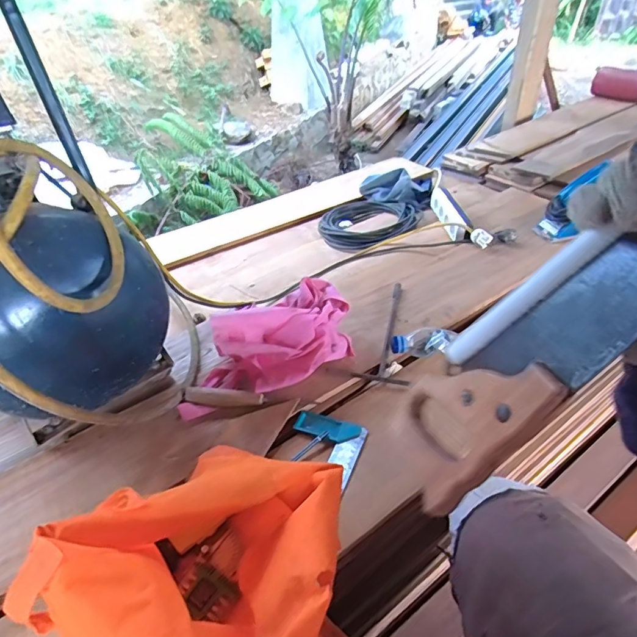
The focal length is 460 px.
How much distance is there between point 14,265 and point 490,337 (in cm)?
44.6

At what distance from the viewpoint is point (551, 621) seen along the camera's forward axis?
0.437 meters

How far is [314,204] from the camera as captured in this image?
1.825 metres

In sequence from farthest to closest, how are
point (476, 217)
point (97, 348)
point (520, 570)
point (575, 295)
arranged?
1. point (476, 217)
2. point (97, 348)
3. point (520, 570)
4. point (575, 295)

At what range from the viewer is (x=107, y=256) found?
62.7cm

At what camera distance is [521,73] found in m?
2.142

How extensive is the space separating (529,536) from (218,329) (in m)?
0.501

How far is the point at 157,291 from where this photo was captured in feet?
2.290

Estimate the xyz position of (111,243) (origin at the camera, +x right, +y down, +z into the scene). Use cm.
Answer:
(-27.8, -10.1, 61.5)

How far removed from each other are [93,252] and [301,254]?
2.305ft

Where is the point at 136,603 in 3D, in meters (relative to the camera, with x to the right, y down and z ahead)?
(-0.135, 0.211, 0.339)

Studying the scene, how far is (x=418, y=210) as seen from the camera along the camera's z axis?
1419 millimetres

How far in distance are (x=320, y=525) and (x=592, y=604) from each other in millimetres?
277

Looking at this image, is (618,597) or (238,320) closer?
(618,597)

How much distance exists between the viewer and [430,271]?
3.404 feet

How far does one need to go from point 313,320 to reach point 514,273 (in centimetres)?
55.5

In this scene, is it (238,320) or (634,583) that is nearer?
(634,583)

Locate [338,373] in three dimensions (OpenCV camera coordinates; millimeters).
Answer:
(36, 96, 794)

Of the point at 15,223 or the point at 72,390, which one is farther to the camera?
the point at 72,390

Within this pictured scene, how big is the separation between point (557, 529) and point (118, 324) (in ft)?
1.967

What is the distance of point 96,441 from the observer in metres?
0.701

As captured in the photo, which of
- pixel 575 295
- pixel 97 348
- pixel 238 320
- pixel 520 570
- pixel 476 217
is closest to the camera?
pixel 575 295

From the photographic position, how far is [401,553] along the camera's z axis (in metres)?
0.633
